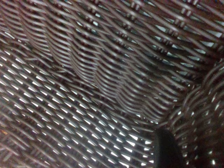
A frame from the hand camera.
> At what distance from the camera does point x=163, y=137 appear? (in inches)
about 4.4 inches
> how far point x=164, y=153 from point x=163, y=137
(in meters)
about 0.018 meters
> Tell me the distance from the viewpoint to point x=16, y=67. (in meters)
about 0.250 meters
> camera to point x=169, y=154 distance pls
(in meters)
about 0.095 meters
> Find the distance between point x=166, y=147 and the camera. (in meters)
about 0.101 meters
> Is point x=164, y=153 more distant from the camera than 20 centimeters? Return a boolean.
false
